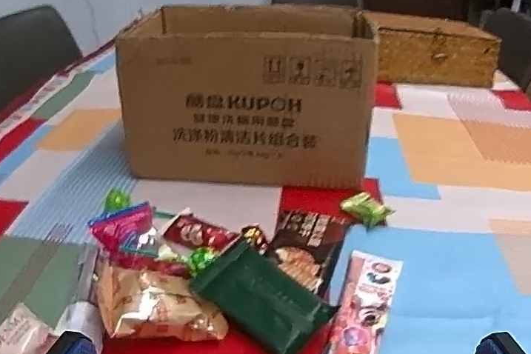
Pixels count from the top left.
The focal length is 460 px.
Input: Give the 3D coordinates of the dark green pouch relative to the camera origin, in meters, with the axis convention x right, y down, z forward.
Output: -0.024, 0.055, 0.290
